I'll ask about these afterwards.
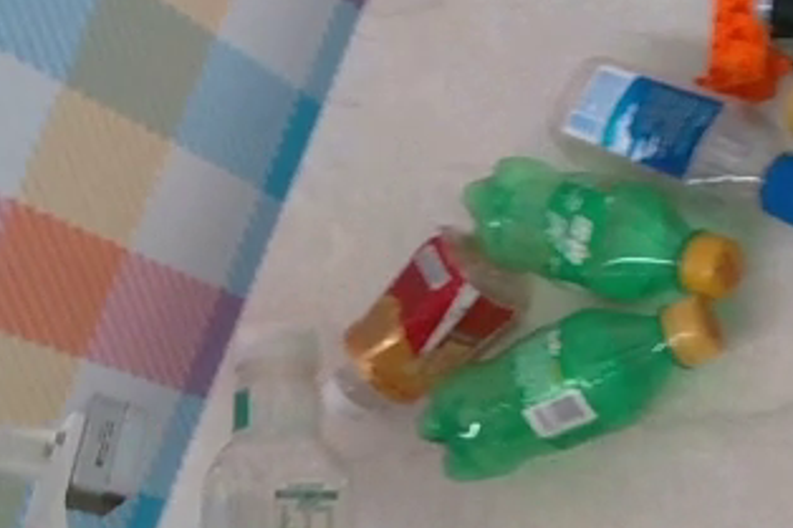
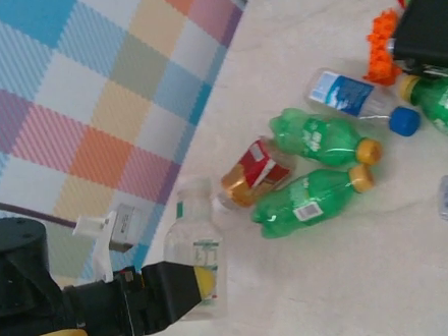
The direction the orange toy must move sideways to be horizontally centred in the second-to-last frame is left.
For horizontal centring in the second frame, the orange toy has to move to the left.
